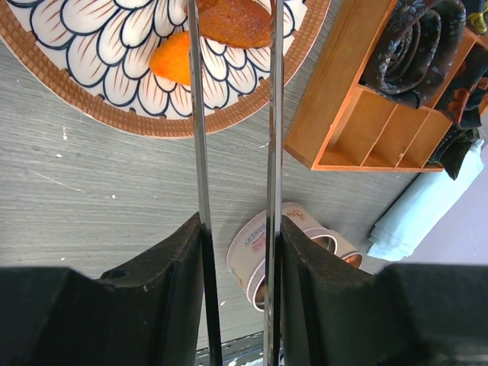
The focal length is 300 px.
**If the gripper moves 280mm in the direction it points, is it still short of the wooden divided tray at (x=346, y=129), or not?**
No.

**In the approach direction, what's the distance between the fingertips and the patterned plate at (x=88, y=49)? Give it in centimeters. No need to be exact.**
9cm.

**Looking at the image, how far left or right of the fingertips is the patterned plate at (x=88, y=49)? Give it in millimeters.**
Left: 88mm.

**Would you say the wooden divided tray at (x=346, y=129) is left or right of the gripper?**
Right.

